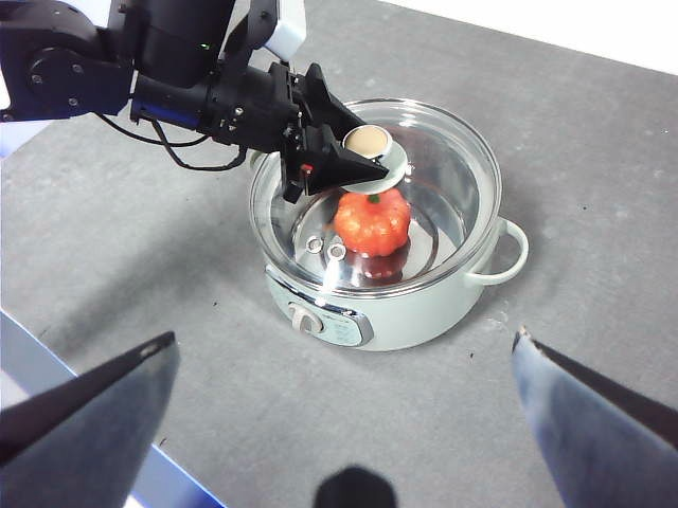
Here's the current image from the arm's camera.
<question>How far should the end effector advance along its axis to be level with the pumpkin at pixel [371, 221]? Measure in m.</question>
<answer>0.347 metres.</answer>
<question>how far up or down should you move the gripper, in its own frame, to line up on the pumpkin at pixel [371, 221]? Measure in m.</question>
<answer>0.074 metres down.</answer>
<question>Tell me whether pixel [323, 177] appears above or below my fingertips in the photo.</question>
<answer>Above.</answer>
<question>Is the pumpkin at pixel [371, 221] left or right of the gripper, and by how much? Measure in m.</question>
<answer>0.025 metres right.</answer>
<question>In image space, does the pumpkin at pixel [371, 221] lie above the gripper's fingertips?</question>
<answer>Yes.</answer>
